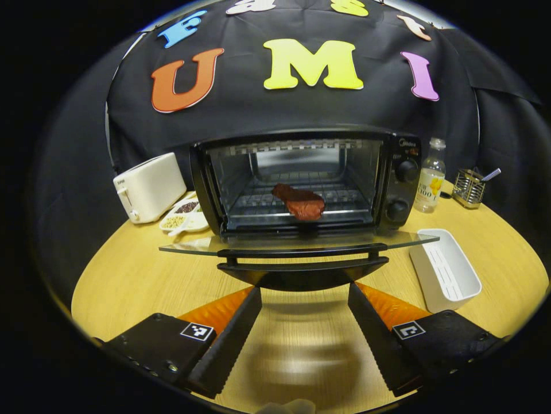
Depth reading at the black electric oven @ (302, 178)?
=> 0.417m.
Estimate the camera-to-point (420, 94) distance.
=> 0.390m.
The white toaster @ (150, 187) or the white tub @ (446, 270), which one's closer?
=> The white tub.
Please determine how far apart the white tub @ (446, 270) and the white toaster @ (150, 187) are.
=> 0.619m.
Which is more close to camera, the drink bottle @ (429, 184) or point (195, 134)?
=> The drink bottle @ (429, 184).
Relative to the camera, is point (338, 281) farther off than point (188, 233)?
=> No.
